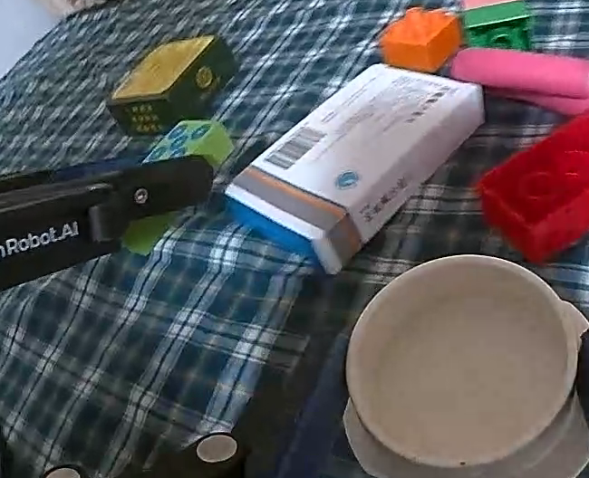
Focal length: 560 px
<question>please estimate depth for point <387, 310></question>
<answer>12.2 centimeters.</answer>
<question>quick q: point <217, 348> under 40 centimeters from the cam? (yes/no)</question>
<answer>Yes.</answer>
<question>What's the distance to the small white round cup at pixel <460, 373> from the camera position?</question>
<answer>11.0 centimeters.</answer>
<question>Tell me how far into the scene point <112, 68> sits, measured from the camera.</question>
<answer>48.6 centimeters.</answer>
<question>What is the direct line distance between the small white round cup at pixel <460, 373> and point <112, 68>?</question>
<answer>46.6 centimeters.</answer>
